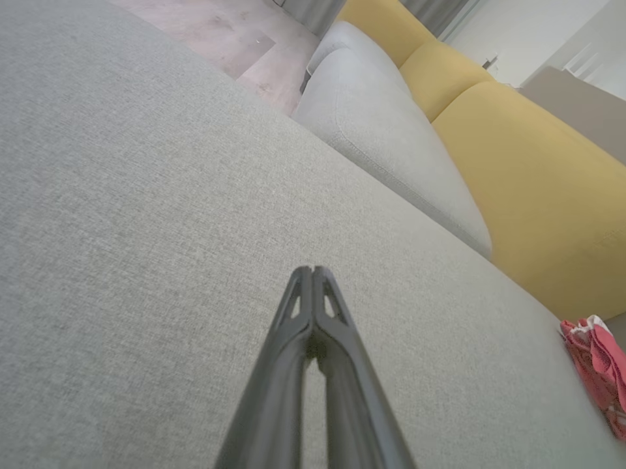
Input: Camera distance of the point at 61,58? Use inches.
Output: 9.2 inches
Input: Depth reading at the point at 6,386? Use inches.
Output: 4.4 inches
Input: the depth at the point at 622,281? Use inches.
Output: 28.3 inches
